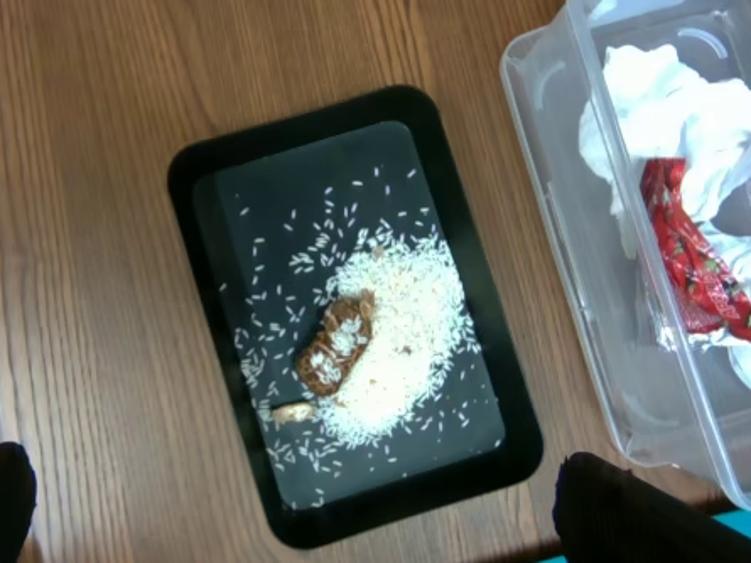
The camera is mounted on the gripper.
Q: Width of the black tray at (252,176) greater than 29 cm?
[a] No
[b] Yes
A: [a]
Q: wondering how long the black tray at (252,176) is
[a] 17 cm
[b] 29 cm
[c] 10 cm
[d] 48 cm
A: [b]
